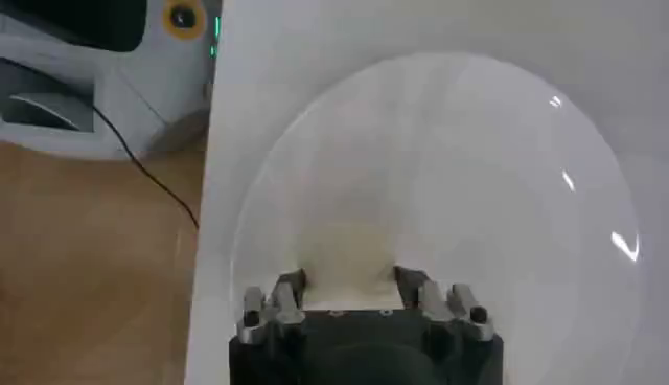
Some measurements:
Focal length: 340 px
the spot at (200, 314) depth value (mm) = 240
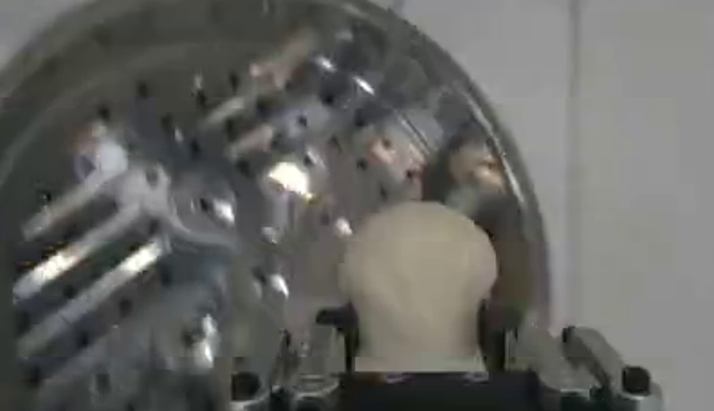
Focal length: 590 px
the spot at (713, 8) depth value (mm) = 523
